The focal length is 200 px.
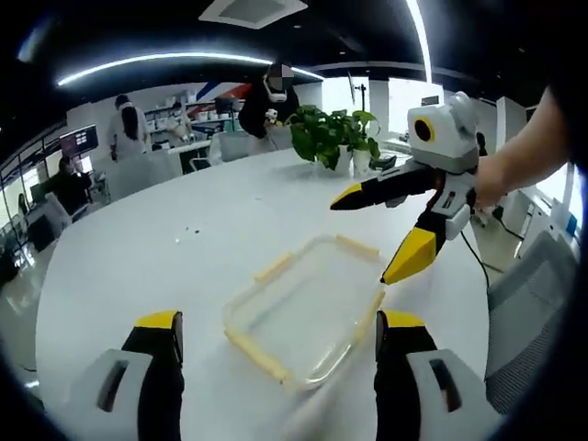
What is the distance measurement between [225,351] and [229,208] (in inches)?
15.16

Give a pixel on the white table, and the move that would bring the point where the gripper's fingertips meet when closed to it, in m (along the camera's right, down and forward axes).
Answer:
(138, 266), offset (-0.288, 0.035, 0.165)

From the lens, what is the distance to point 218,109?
3.502 meters

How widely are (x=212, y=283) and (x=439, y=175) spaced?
13.13 inches

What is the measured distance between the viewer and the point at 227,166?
952 mm

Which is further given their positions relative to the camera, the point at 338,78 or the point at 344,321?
the point at 338,78

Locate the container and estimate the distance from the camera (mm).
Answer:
[308,312], 228 mm

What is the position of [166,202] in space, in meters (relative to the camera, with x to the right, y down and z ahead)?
(-0.410, -0.069, 0.567)

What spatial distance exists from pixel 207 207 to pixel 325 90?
6.233m

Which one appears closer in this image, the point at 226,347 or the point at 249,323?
the point at 226,347

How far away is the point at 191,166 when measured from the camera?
8.469ft

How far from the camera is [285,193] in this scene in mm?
582

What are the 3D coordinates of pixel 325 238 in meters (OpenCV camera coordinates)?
(0.073, 0.030, 0.372)

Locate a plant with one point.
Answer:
(331, 138)

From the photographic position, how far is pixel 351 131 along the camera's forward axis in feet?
2.087

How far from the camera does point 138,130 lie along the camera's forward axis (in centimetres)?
145.3

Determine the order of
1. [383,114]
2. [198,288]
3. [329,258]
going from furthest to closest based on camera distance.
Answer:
1. [383,114]
2. [329,258]
3. [198,288]

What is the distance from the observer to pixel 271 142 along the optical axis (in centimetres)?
139.9

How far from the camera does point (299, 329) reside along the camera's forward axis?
20.6 cm

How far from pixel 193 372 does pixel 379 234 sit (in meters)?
0.400
